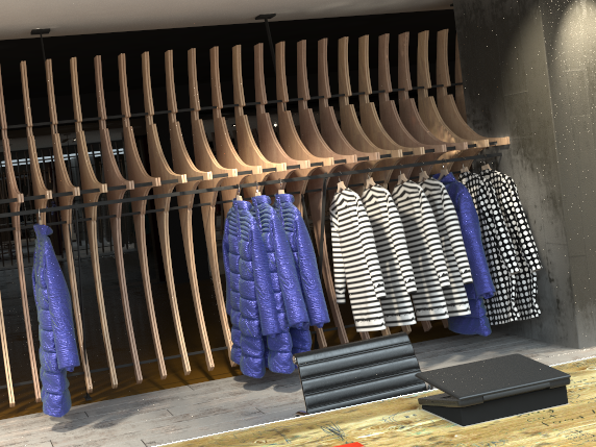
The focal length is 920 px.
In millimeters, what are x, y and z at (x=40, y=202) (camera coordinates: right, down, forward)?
(-1823, -145, 6421)

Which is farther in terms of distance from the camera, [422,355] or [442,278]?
[422,355]

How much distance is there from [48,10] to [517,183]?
12.1 feet

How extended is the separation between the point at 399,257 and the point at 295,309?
33.9 inches

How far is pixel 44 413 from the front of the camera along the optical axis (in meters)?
5.91

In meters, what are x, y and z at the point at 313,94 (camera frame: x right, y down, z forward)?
(0.23, -2.01, 14.34)

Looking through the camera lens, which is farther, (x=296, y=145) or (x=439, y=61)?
(x=439, y=61)

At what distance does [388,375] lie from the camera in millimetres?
3443

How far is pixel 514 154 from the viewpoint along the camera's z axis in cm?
715

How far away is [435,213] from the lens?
6.92 meters

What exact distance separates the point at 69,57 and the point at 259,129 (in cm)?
297

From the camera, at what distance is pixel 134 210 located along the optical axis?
275 inches

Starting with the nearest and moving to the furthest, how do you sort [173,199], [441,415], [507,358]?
[441,415], [507,358], [173,199]

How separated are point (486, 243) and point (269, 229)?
1.70m

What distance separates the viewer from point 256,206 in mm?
6523

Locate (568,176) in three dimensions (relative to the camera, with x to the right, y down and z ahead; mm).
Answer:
(1911, -338, 6713)

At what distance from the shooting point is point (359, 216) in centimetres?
651

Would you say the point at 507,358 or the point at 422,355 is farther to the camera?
the point at 422,355

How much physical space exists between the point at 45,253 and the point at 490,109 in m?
3.65

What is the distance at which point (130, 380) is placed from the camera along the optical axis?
730 cm

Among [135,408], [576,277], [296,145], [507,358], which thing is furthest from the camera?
[296,145]

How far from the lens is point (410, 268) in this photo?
6490 millimetres

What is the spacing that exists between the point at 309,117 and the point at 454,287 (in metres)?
1.75
